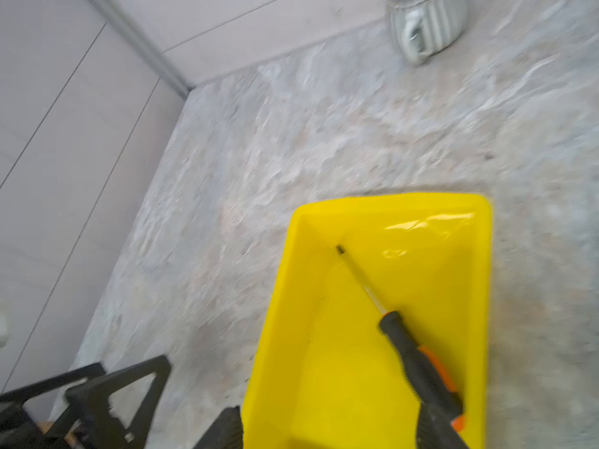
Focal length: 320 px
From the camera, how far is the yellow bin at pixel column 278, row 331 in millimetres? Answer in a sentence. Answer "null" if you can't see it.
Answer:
As far as I can tell, the yellow bin at pixel column 278, row 331 is 299 mm from the camera.
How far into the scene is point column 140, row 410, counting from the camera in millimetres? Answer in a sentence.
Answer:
Point column 140, row 410 sits 254 mm from the camera.
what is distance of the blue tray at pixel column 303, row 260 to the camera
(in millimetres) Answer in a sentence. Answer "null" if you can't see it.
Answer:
null
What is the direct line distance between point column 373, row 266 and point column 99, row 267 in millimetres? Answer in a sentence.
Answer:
Taking depth into account, point column 373, row 266 and point column 99, row 267 are 533 mm apart.
